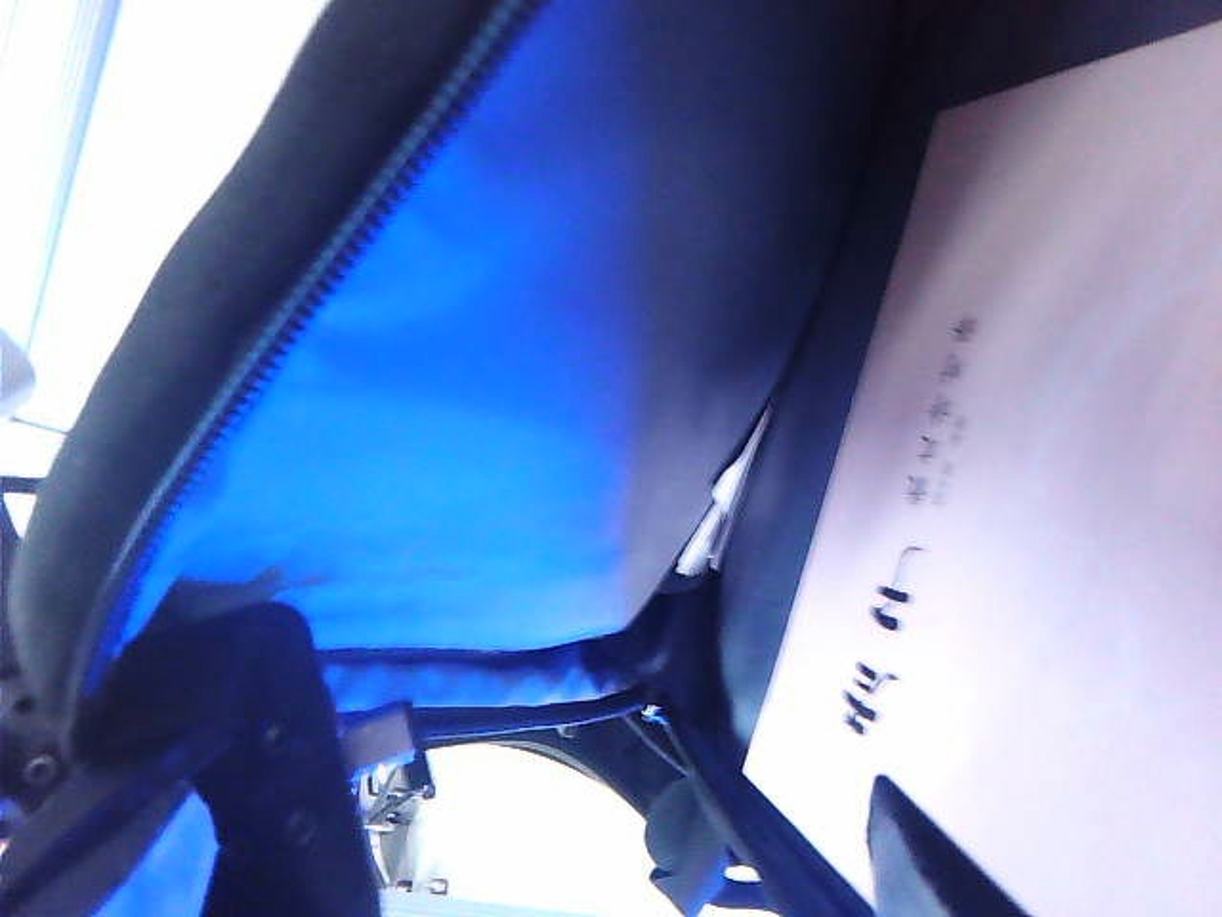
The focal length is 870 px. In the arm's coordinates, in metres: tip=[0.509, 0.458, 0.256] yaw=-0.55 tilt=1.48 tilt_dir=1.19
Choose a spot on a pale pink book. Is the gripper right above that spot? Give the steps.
Pale pink book: at (1033, 478)
Going straight down, the gripper lands at: (878, 882)
Gap right in the picture ≈ 0.008 m
Gap up in the picture ≈ 0.094 m
Picture right, in the arm's axes = (cos(yaw), sin(yaw)) = (cos(-0.55), sin(-0.55)) = (0.853, -0.523)
Picture up, in the arm's axes = (-sin(yaw), cos(yaw)) = (0.523, 0.853)
Move = gap right · picture right + gap up · picture up = 0.008 · (0.853, -0.523) + 0.094 · (0.523, 0.853) = (0.056, 0.076) m
New position = tip + move = (0.509, 0.458) + (0.056, 0.076) = (0.565, 0.534) m
Distance to move = √(0.056² + 0.076²) = 0.094 m
Lined up (within 0.02 m)? 0.094 ≥ 0.02, so no
